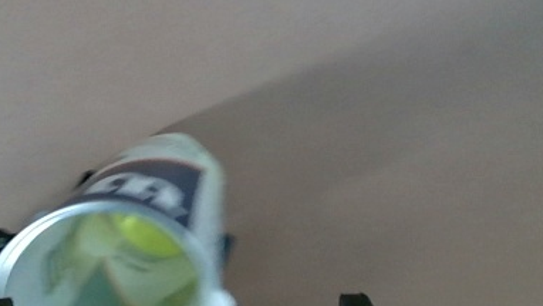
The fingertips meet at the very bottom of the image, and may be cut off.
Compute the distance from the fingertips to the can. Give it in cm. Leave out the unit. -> 10.3
